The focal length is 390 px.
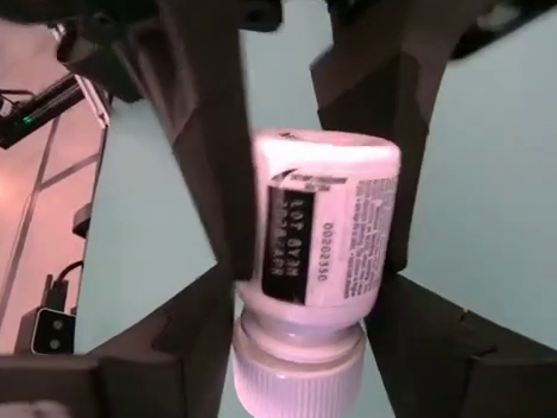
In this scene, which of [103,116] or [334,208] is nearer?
[334,208]

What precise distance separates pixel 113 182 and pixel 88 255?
9.6cm

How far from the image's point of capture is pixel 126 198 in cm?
43.3

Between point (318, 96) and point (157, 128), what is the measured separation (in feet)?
1.252

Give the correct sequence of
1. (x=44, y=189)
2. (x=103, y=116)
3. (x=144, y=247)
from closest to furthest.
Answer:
(x=144, y=247), (x=103, y=116), (x=44, y=189)

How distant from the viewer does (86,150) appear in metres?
2.318

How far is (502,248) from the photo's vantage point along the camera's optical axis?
0.238 m

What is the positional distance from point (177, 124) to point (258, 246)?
0.111ft

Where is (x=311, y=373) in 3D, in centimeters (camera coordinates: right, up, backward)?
(0.7, -3.7, -8.7)

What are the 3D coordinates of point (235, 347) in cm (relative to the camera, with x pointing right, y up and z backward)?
(-1.1, -3.4, -9.4)

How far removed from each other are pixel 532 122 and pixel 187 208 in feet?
0.953

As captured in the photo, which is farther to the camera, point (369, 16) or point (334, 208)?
point (369, 16)

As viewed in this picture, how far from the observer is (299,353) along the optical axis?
3.41 inches

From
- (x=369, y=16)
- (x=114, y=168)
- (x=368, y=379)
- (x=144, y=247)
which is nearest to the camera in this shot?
(x=369, y=16)

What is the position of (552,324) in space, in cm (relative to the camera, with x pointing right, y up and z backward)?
(14.6, -6.2, -21.1)

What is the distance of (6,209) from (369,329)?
2966 mm

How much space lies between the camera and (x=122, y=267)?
38.2cm

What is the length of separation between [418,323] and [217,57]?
6.4 cm

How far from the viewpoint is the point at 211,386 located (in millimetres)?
77

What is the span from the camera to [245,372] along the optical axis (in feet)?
0.303

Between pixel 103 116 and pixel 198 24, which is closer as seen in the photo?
pixel 198 24

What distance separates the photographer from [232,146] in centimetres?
7.6

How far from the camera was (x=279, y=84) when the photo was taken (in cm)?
39.8
